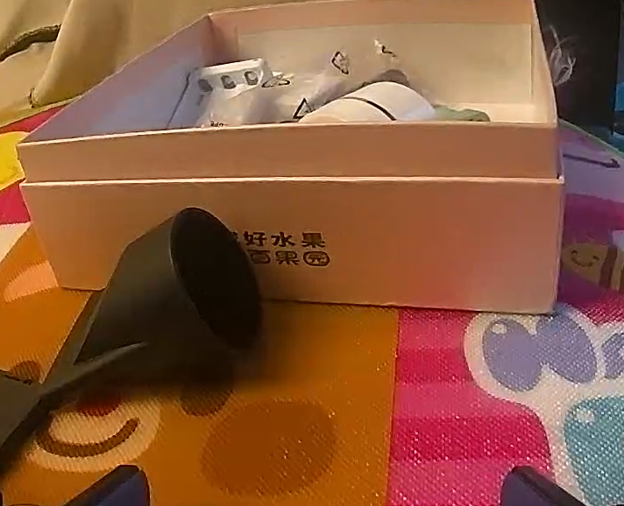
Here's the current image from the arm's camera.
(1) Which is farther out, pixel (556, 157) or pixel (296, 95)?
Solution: pixel (296, 95)
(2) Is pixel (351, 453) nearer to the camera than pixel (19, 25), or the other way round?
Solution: pixel (351, 453)
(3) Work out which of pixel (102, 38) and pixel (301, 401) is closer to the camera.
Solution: pixel (301, 401)
